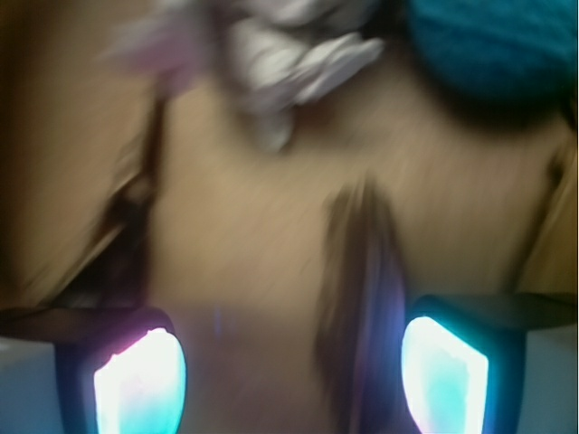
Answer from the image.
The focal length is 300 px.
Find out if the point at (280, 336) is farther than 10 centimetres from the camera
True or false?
False.
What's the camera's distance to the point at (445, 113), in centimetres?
Approximately 6.8 centimetres.
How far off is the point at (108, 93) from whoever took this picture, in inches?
Approximately 3.5 inches.
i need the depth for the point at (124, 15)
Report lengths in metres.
Approximately 0.085 metres.
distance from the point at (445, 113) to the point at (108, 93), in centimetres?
Approximately 9.6 centimetres.
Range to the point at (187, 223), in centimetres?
Approximately 8.9 centimetres.
